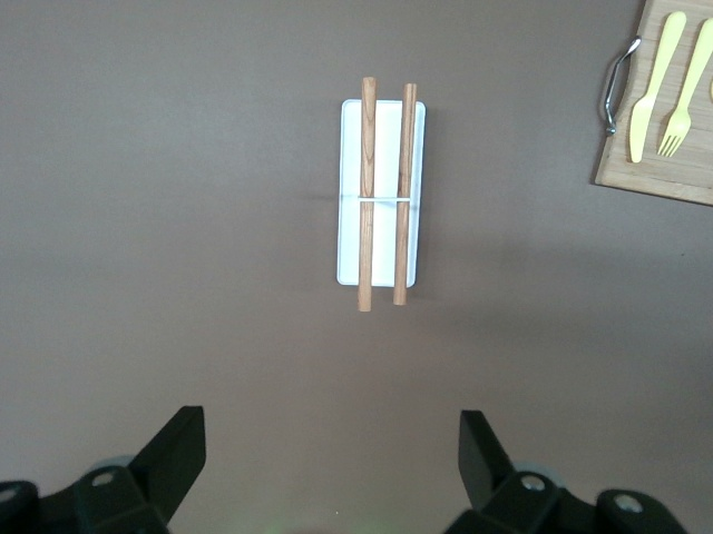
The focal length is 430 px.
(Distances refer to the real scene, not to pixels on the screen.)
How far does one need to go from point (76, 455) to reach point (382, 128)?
2.204 feet

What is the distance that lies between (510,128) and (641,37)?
0.597ft

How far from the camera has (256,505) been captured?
67.2cm

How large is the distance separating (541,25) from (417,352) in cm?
45.3

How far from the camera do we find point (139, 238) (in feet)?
1.951

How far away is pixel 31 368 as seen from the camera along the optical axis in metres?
0.636

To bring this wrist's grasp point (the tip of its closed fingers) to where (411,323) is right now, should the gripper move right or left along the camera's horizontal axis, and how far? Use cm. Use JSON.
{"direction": "right", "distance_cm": 8.3}

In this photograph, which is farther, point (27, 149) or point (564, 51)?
point (27, 149)

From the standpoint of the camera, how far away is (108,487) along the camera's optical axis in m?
0.105

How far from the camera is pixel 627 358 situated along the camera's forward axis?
2.001ft

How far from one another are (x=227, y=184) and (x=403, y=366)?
0.353m

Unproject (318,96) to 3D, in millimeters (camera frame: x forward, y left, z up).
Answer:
(553, 54, 226)

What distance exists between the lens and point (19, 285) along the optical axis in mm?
611

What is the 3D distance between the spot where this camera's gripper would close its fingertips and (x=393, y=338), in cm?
45.5

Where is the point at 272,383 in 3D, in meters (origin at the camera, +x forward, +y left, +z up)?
(0.632, 0.128, -0.163)

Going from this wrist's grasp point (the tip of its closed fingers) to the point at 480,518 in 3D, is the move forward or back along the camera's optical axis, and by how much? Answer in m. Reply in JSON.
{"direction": "back", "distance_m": 0.076}

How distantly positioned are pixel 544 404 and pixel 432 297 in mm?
232

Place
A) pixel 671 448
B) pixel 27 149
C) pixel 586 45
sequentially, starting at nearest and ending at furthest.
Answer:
pixel 586 45, pixel 27 149, pixel 671 448

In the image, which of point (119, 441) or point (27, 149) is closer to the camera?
point (27, 149)

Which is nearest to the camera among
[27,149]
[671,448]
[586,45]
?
[586,45]

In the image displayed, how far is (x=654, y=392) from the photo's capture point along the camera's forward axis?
618 mm

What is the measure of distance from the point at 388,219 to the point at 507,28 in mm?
279

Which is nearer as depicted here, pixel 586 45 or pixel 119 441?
pixel 586 45

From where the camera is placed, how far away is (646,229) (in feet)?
1.887

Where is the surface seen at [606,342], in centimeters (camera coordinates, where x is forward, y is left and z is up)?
(60.6, -34.9, -10.0)

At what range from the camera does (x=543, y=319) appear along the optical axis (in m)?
0.603

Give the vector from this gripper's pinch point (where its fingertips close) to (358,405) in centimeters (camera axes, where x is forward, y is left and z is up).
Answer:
(47.1, -0.8, -13.5)
